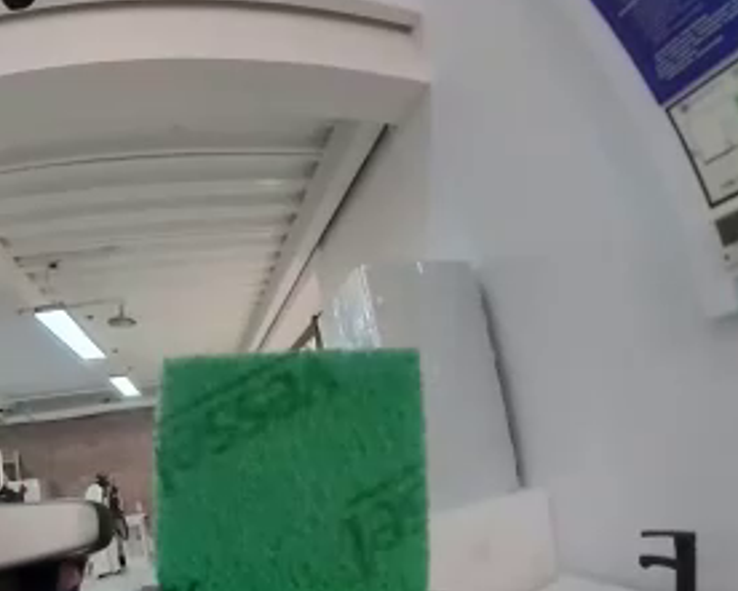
The distance from the camera to the surface at (6, 244) is 185 centimetres.
The camera is separated from the surface at (185, 127) by 169 centimetres.
The segment joining the surface at (276, 132) and the surface at (271, 327) has a length of 234 centimetres.
Straight-line distance, the surface at (602, 560) to the surface at (76, 327): 309 centimetres.
Relative to the camera, the surface at (76, 327) sits at a depth of 237 centimetres.
As far as I can tell, the surface at (271, 327) is 391 centimetres from the camera.
